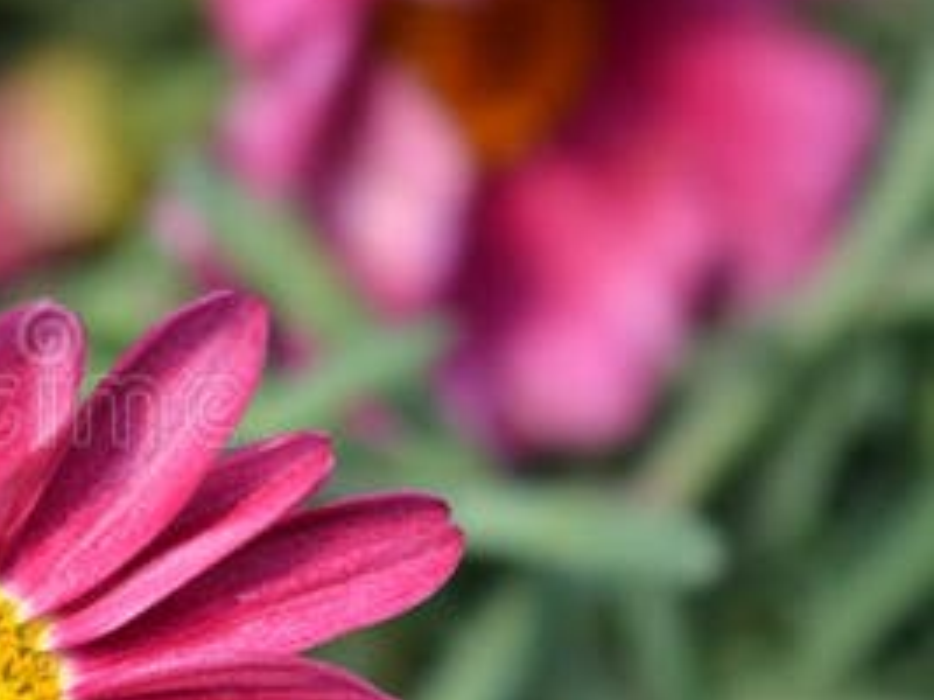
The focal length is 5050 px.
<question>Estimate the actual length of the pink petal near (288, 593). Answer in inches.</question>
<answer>0.7 inches.</answer>
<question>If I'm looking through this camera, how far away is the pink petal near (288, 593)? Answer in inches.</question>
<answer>9.0 inches.</answer>
